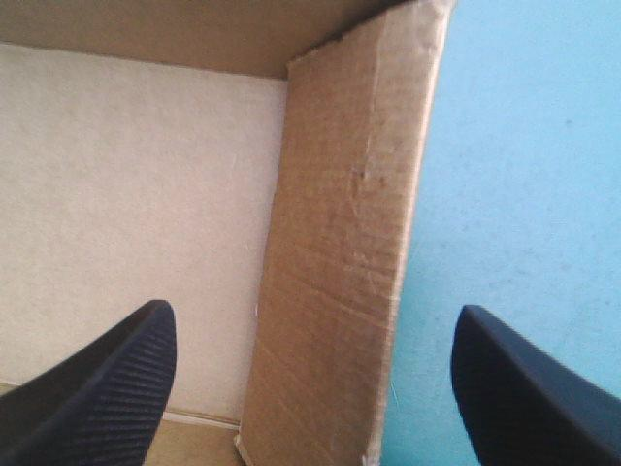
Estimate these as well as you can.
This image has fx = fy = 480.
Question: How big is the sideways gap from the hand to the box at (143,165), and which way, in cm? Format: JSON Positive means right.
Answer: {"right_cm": -8.8}

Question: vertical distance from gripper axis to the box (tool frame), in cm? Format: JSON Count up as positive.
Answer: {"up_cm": 0.6}

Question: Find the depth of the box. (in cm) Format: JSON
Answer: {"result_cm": 25.1}

